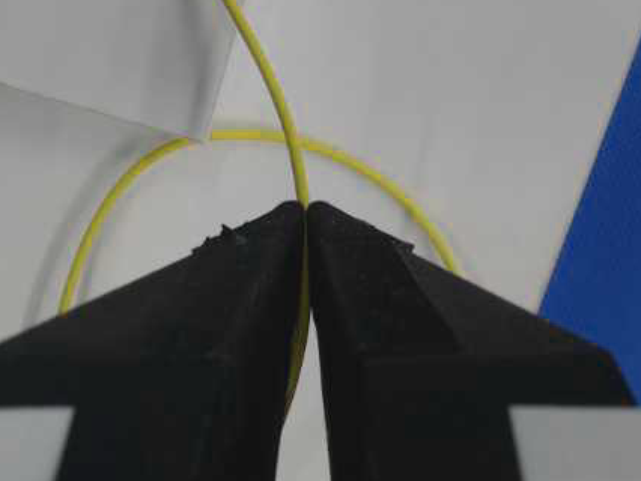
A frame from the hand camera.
Can you estimate how far the surface at (235, 212) is from the surface at (143, 298)?
Answer:
~4.9 inches
By what amount is the surface at (23, 314) deeper than the surface at (2, 69)?
Answer:
~1.4 inches
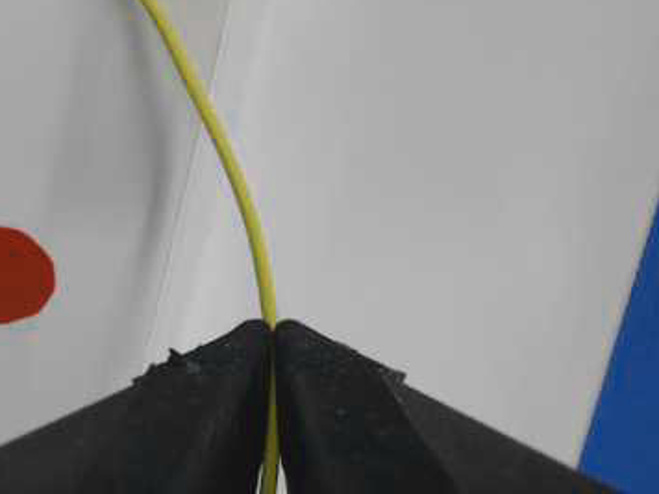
Can you estimate how far the surface at (408, 472) is from the surface at (352, 487)?
Answer:
~0.2 inches
By what amount is the surface at (89, 359) deeper than the surface at (408, 472)?
Answer:
~4.1 inches
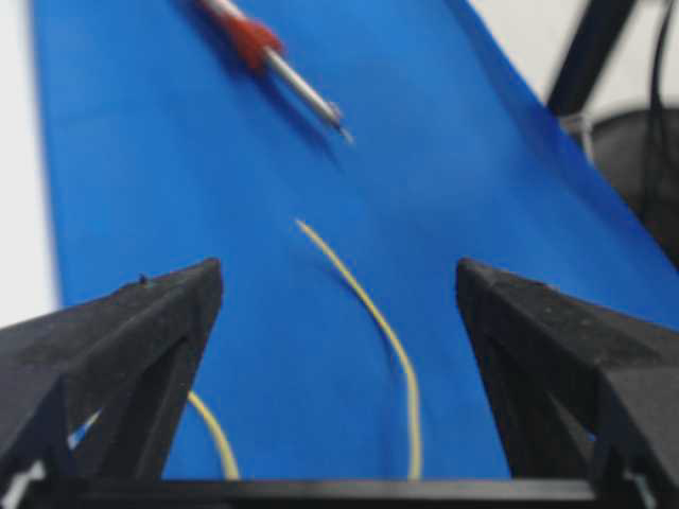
Can you estimate how far the solder @ (362, 292) is from the surface at (53, 112)?
Answer:
~8.7 inches
By what amount is the surface at (574, 225) deeper than the surface at (532, 442)?
Answer:
~9.6 inches
